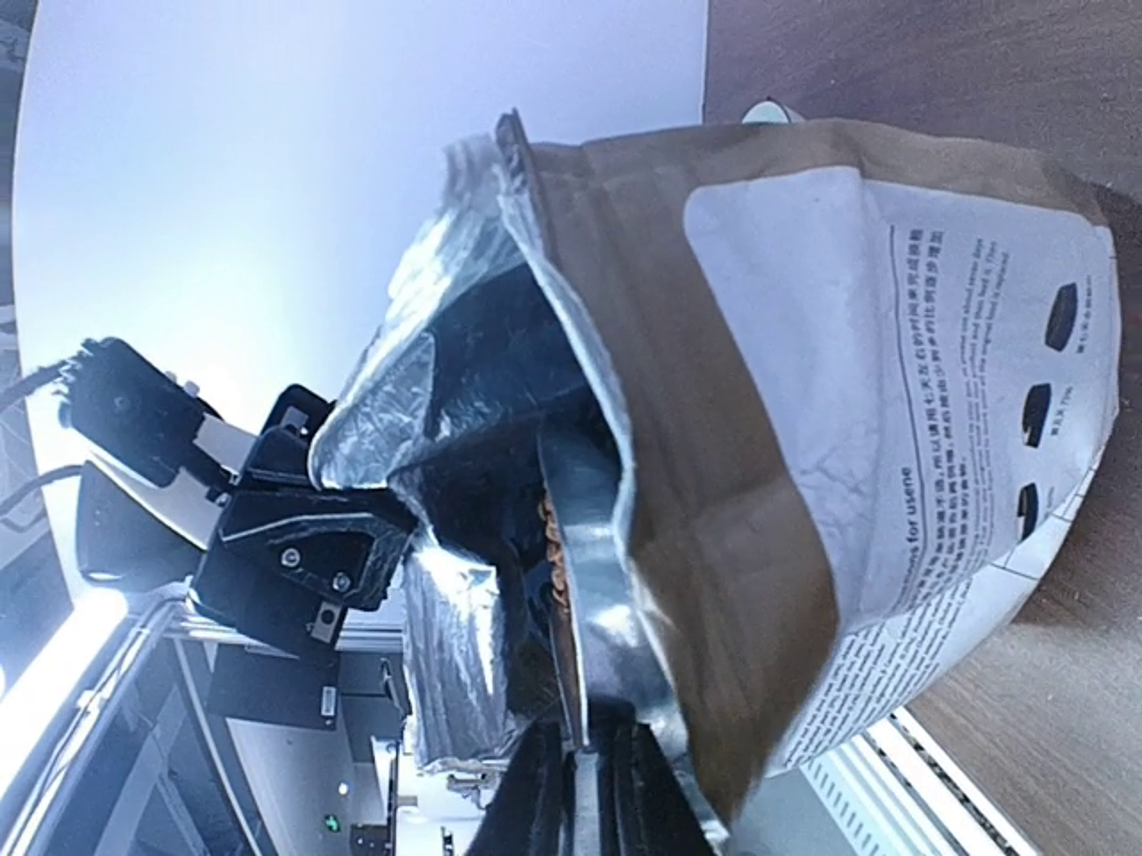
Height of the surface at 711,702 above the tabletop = 23.9 cm
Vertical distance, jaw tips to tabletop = 25.2 cm
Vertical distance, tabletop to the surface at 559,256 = 26.0 cm
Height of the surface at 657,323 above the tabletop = 24.5 cm
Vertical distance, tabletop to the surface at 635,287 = 24.8 cm
